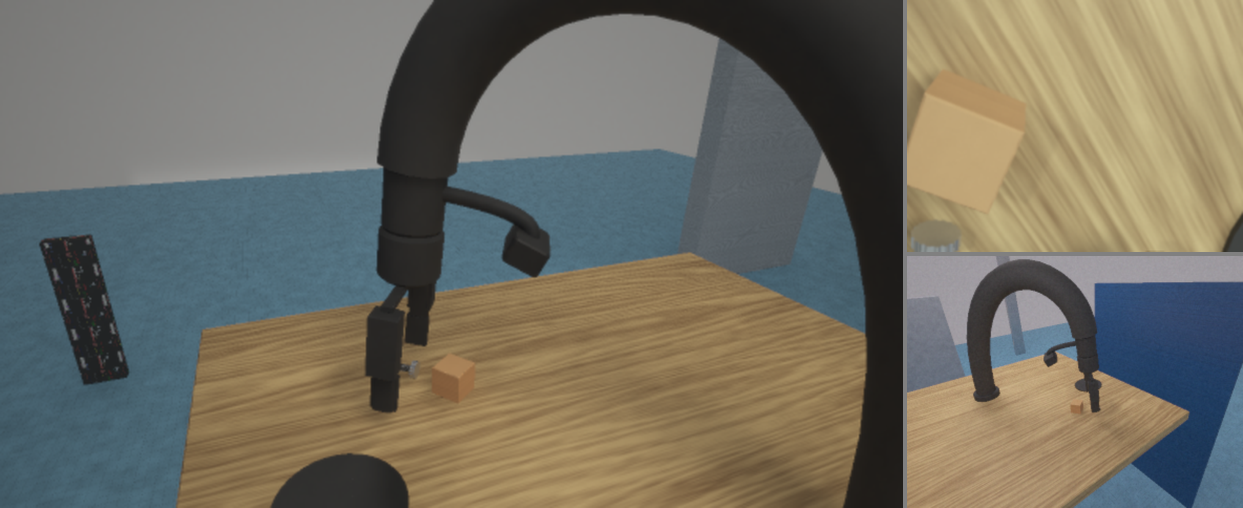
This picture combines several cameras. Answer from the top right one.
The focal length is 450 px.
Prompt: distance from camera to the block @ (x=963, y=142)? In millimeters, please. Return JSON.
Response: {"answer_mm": 135}

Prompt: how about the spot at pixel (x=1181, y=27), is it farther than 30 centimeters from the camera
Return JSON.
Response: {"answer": false}

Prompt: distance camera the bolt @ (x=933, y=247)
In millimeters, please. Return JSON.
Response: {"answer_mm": 162}

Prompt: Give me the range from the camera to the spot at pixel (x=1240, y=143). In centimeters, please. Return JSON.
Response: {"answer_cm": 17.9}

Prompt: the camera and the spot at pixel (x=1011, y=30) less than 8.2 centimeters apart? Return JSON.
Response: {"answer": false}

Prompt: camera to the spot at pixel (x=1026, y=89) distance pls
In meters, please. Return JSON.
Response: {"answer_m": 0.164}

